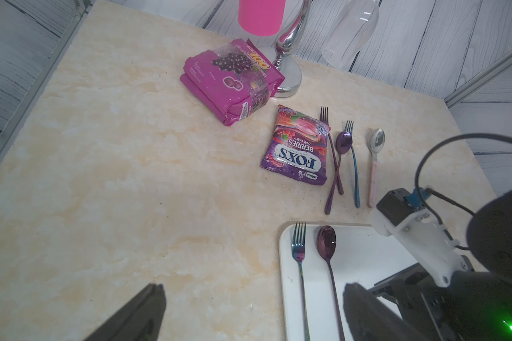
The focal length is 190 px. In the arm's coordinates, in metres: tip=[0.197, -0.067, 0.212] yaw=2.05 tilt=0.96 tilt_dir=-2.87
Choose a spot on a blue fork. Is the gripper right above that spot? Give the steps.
Blue fork: pixel (299, 235)
Going straight down, the gripper lands at: (206, 280)
Error right in the picture ≈ 0.146 m
Error up in the picture ≈ 0.063 m
Picture right, in the arm's axes = (cos(yaw), sin(yaw)) = (cos(2.05), sin(2.05)) = (-0.461, 0.887)
Picture up, in the arm's axes = (-sin(yaw), cos(yaw)) = (-0.887, -0.461)
Move = error right * picture right + error up * picture up = 0.146 * (-0.461, 0.887) + 0.063 * (-0.887, -0.461) = (-0.123, 0.100) m
New position = tip + move = (0.197, -0.067) + (-0.123, 0.100) = (0.074, 0.033) m
Length of the move = sqrt((-0.123)^2 + 0.100^2) = 0.159 m
Lined up (within 0.02 m)? 0.159 >= 0.02, so no
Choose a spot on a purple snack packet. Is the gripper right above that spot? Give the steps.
Purple snack packet: pixel (230, 76)
Going straight down, the gripper lands at: (206, 280)
Error right in the picture ≈ 0.011 m
Error up in the picture ≈ 0.310 m
Picture right, in the arm's axes = (cos(yaw), sin(yaw)) = (cos(2.05), sin(2.05)) = (-0.461, 0.887)
Picture up, in the arm's axes = (-sin(yaw), cos(yaw)) = (-0.887, -0.461)
Move = error right * picture right + error up * picture up = 0.011 * (-0.461, 0.887) + 0.310 * (-0.887, -0.461) = (-0.280, -0.133) m
New position = tip + move = (0.197, -0.067) + (-0.280, -0.133) = (-0.083, -0.200) m
Length of the move = sqrt((-0.280)^2 + (-0.133)^2) = 0.310 m
Lined up (within 0.02 m)? 0.310 >= 0.02, so no
